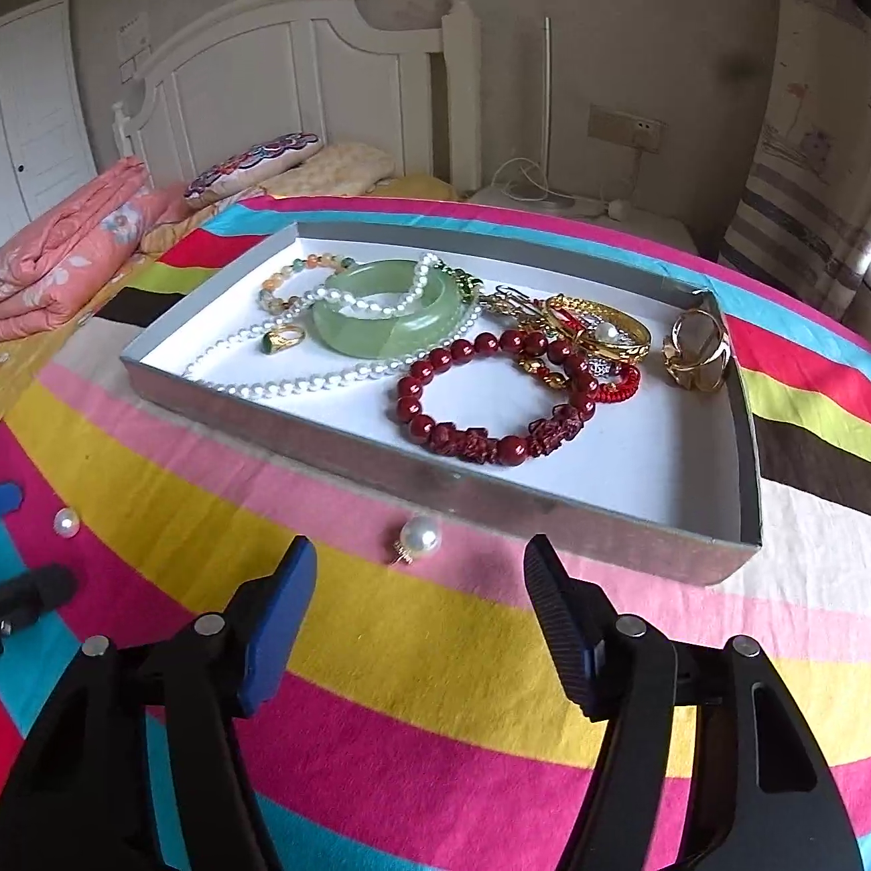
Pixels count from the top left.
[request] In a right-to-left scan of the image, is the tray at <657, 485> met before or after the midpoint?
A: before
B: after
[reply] A
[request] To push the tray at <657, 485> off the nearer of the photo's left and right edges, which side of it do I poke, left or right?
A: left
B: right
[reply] A
